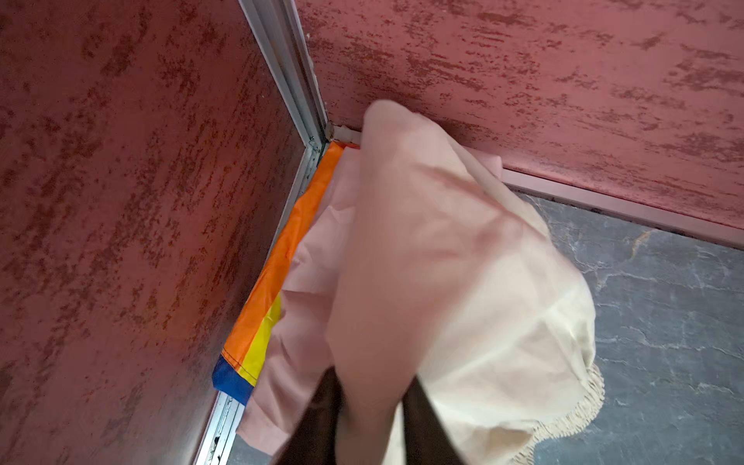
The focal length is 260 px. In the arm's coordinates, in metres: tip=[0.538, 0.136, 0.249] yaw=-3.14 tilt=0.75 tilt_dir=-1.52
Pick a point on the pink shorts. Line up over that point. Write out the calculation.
Pink shorts: at (306, 322)
Where the gripper would land: (374, 332)
Error right in the image: about -0.060 m
Error up in the image: about 0.014 m
Image right, in the arm's axes = (cos(yaw), sin(yaw)) = (cos(-3.14), sin(-3.14)) = (-1.000, -0.002)
Image up, in the arm's axes = (-sin(yaw), cos(yaw)) = (0.002, -1.000)
Move = error right * image right + error up * image up = -0.060 * (-1.000, -0.002) + 0.014 * (0.002, -1.000) = (0.060, -0.014) m
Goal = tip + move = (0.538, 0.136) + (0.060, -0.014) = (0.598, 0.122) m
Distance to move = sqrt(0.060^2 + (-0.014)^2) = 0.062 m
Already lined up (within 0.02 m)? 0.062 >= 0.02, so no
